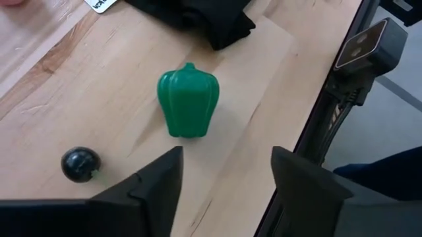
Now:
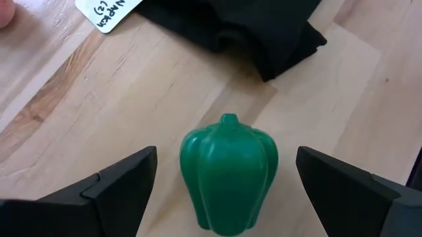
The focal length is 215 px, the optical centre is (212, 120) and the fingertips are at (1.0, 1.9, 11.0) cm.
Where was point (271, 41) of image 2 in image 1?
[216, 21]
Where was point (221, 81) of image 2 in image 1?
[185, 50]
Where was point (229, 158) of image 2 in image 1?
[187, 84]
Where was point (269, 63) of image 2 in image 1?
[216, 37]
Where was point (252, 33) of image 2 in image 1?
[204, 14]
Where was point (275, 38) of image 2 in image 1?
[218, 19]
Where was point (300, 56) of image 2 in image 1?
[238, 35]
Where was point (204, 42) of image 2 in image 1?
[172, 21]
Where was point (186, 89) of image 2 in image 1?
[160, 54]
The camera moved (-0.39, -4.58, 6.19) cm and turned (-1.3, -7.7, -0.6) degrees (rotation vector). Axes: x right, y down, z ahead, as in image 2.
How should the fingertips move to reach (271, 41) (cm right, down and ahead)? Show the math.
Same point in image 1: (216, 21)
Lens distortion: small
Corrected for the turn = (216, 21) rotated by (1.3, 7.7, 0.6) degrees = (246, 14)
Shift in y = 14 - 41 = -27 px
Pixels from centre = 14 - 120 = -106 px
Depth = (focal length * move down - pixels from centre * move ahead) / shift = (215 * (-4.58) - (-106) * 6.19) / (-27) = (-984.7 - (-656.14)) / (-27) = -328.56 / (-27) = 12.2 cm
Right of the camera = (x - centre x) * depth / focal length = (271 - 212) * 12.2 / 215 = 3.3 cm
Down from the camera = (y - centre y) * depth / focal length = (41 - 120) * 12.2 / 215 = -4.5 cm
From the fingertips = (right, down, depth) - fingertips = (3.3, -4.5, 12.2) - (1.0, 1.9, 11.0) = (2.3, -6.4, 1.2) cm
Between the fingers? no
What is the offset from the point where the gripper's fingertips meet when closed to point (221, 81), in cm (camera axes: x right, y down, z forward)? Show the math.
Same point in image 1: (185, 50)
Lens distortion: small
Corrected for the turn = (185, 50) rotated by (1.3, 7.7, 0.6) degrees = (215, 45)
Shift in y = 45 - 81 = -36 px
Pixels from centre = 45 - 120 = -75 px
Depth = (focal length * move down - pixels from centre * move ahead) / shift = (215 * (-4.58) - (-75) * 6.19) / (-36) = (-984.7 - (-464.25)) / (-36) = -520.45 / (-36) = 14.5 cm
Right of the camera = (x - centre x) * depth / focal length = (221 - 212) * 14.5 / 215 = 0.6 cm
Down from the camera = (y - centre y) * depth / focal length = (81 - 120) * 14.5 / 215 = -2.6 cm
From the fingertips = (right, down, depth) - fingertips = (0.6, -2.6, 14.5) - (1.0, 1.9, 11.0) = (-0.4, -4.5, 3.5) cm
Between the fingers? no
